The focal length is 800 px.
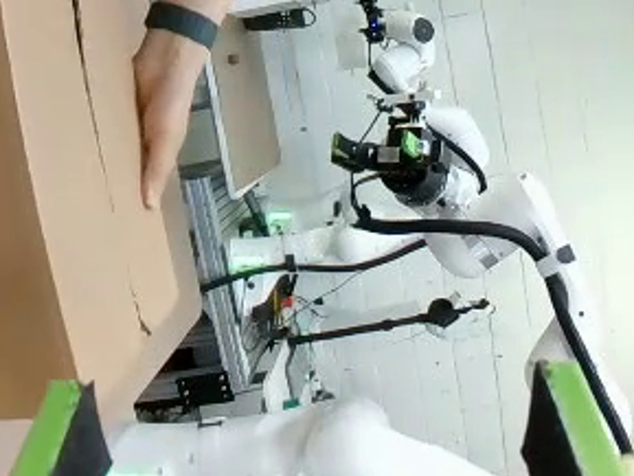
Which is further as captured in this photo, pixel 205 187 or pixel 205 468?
pixel 205 187

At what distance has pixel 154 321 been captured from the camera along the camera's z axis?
2.034ft

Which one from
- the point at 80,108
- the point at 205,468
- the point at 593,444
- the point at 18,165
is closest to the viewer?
the point at 593,444

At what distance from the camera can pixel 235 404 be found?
86.01 inches

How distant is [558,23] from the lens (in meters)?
3.201

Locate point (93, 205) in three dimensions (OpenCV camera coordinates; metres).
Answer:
(-0.152, -0.021, 0.528)

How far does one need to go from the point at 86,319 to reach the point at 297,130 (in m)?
2.774

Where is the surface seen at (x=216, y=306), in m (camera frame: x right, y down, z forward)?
(-0.259, 0.178, 2.052)

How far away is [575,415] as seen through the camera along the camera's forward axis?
120 millimetres

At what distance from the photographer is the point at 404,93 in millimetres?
1070

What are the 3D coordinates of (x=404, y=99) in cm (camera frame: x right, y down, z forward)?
(12.1, -18.6, 107.2)

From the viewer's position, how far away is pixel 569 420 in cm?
12.0

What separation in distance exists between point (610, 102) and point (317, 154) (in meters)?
1.298

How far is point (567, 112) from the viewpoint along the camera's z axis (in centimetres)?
329.3

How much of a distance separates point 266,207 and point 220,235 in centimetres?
66.0

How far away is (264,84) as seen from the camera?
2836 millimetres

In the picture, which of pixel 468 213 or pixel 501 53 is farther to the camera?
pixel 501 53

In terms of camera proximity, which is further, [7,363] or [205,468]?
[205,468]

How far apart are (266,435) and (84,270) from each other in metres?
0.583

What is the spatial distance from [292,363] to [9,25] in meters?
2.150

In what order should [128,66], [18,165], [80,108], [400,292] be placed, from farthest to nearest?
[400,292] → [128,66] → [80,108] → [18,165]

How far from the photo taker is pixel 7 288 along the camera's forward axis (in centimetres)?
45.0

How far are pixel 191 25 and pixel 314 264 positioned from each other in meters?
1.459
